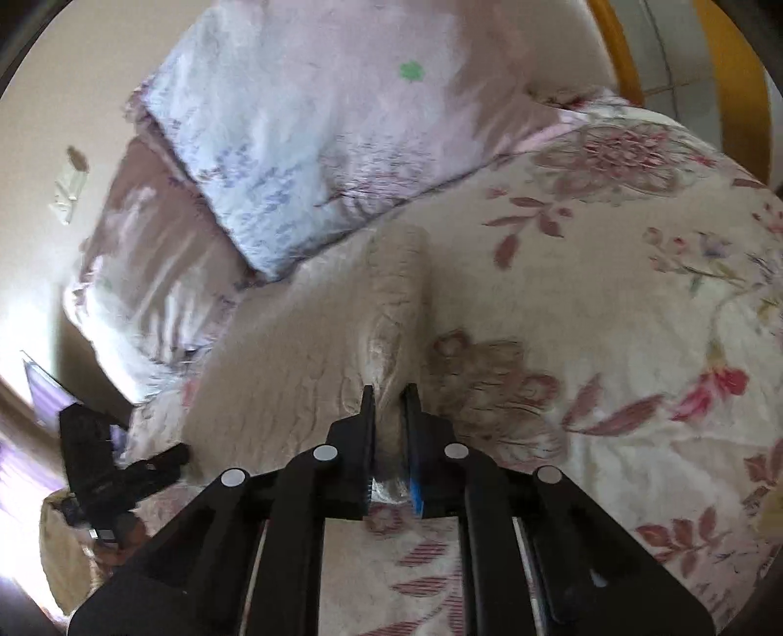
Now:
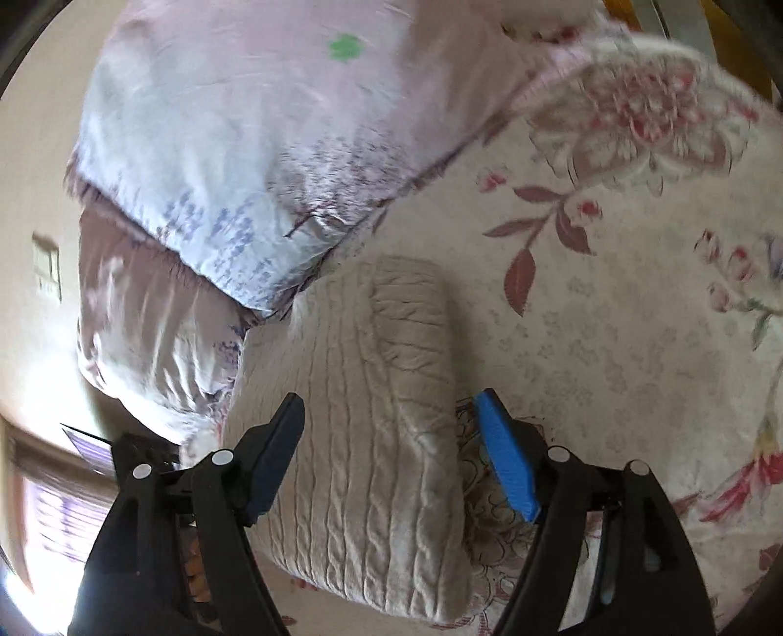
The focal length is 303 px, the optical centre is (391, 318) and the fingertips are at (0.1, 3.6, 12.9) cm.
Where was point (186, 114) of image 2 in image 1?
[273, 80]
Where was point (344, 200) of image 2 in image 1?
[375, 188]
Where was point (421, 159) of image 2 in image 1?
[444, 169]
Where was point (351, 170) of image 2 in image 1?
[389, 164]
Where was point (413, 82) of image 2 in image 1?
[453, 109]
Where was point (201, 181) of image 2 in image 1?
[264, 139]
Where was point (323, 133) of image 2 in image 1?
[377, 129]
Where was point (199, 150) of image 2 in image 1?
[273, 112]
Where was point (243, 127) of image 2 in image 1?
[317, 106]
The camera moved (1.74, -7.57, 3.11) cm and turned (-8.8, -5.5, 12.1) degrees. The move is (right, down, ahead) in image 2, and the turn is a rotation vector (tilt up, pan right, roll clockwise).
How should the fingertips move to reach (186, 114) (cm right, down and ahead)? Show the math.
Match in image 1: (273, 80)
Lens distortion: too large to triangulate
Depth by eye ≈ 15.7 cm
Right of the camera ≈ -16.4 cm
Down from the camera ≈ -16.3 cm
From the fingertips = (right, down, depth) - fingertips = (-16.4, -16.3, 15.7) - (0.1, 3.6, 12.9) = (-16.5, -19.9, 2.8) cm
Would closing now pinch that exact spot? no
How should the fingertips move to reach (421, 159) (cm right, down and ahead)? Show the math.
Match in image 1: (444, 169)
Lens distortion: noticeable, but triangulation still works here
With the camera's turn undone = (444, 169) rotated by (8.8, 5.5, -12.1) degrees = (439, 90)
Parallax in y = 90 - 159 = -69 px
Pixels from centre = 90 - 318 = -228 px
Depth = (focal length × move down - pixels from centre × move ahead) / parallax = (303 × (-7.57) - (-228) × 3.11) / (-69) = (-2293.71 - (-709.08)) / (-69) = -1584.63 / (-69) = 23.0 cm
Right of the camera ≈ 2.5 cm
Down from the camera ≈ -13.6 cm
From the fingertips = (right, down, depth) - fingertips = (2.5, -13.6, 23.0) - (0.1, 3.6, 12.9) = (2.4, -17.2, 10.1) cm
Would closing now pinch that exact spot? no
